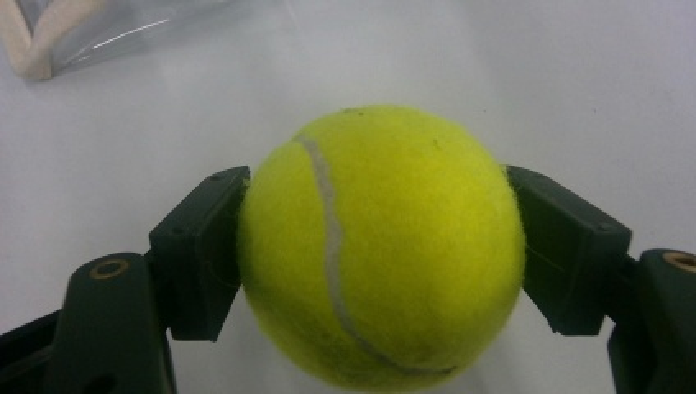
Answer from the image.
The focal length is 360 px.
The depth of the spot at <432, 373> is 6.9 cm.
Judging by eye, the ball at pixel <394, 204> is 6.4 cm from the camera.
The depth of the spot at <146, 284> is 6.2 cm.
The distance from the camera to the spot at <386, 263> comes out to 6.2 cm.
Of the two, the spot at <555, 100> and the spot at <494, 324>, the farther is the spot at <555, 100>.
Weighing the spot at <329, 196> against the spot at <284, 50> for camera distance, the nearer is the spot at <329, 196>.
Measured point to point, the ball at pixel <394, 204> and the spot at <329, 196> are 1.2 cm apart.
